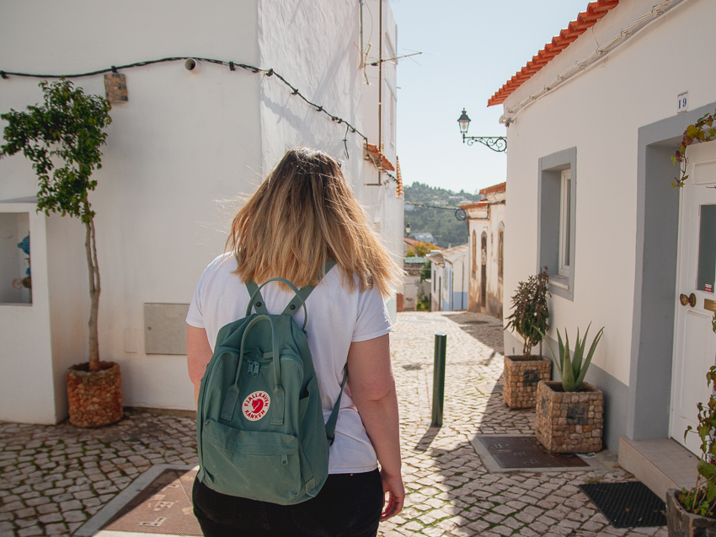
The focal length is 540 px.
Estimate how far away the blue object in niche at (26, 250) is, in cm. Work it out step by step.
Edges: (28, 233), (29, 275)
Actual size ≈ 40.1 cm
Size in the image = sqrt((29 - 28)^2 + (275 - 233)^2) = 42 px
Distance from the camera = focal length * actual size / size in the image = 540 * 40.1 / 42 = 515.6 cm
